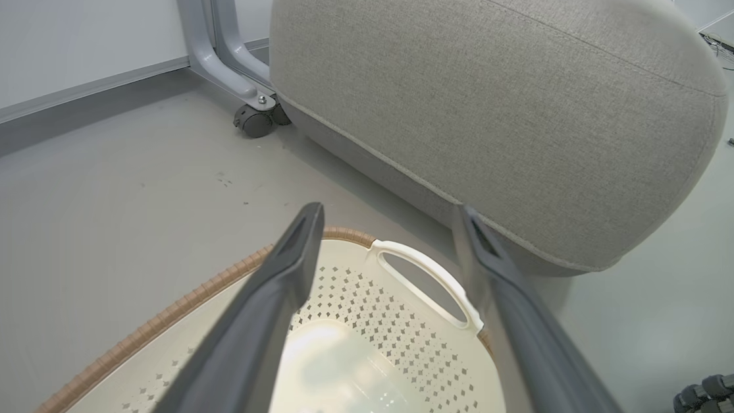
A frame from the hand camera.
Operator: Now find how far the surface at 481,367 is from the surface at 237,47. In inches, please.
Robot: Roughly 26.8 in in a straight line.
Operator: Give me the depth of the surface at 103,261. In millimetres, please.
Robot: The surface at 103,261 sits about 391 mm away.
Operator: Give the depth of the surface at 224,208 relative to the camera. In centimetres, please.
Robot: 47.5 cm from the camera.
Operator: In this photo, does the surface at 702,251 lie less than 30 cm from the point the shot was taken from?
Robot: no
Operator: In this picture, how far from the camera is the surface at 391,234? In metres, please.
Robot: I'd say 0.499 m.
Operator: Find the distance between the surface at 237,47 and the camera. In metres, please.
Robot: It's roughly 0.635 m from the lens.
